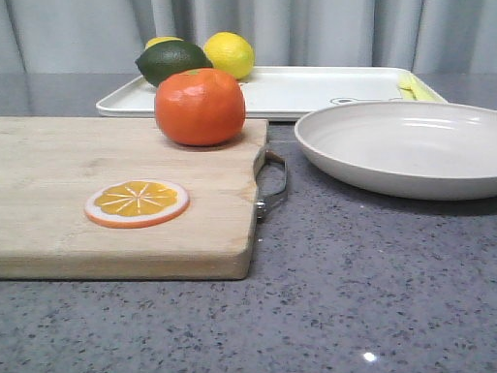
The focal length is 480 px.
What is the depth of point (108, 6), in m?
0.711
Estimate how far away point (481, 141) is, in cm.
41.6
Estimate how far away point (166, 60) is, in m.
0.573
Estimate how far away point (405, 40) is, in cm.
73.9
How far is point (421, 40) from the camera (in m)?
0.746
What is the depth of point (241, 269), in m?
0.234
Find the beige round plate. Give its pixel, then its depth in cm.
(487, 147), 40.6 cm
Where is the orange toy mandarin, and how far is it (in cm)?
(196, 106), 34.3 cm
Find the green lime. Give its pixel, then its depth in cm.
(160, 60), 57.5 cm
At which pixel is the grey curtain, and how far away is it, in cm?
(32, 19), 74.1 cm
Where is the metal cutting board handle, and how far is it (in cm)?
(265, 156), 38.0 cm
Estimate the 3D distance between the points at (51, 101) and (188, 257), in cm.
68.5
